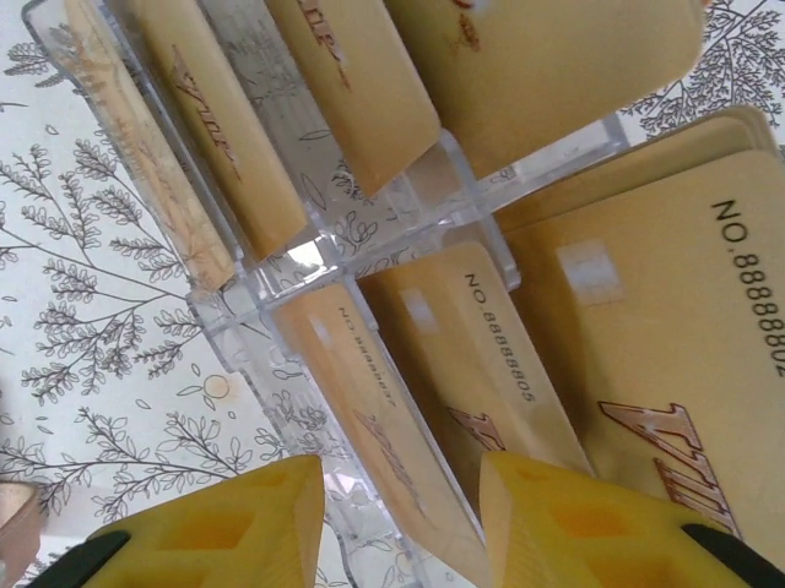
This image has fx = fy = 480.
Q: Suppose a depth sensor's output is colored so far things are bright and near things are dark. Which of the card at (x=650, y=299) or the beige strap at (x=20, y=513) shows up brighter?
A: The beige strap.
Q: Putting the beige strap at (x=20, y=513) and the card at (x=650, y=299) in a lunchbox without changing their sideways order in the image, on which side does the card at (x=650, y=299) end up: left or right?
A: Right.
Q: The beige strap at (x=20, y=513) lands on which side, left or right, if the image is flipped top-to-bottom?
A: Left.
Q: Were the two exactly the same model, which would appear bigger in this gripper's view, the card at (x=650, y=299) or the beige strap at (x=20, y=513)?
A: The card.
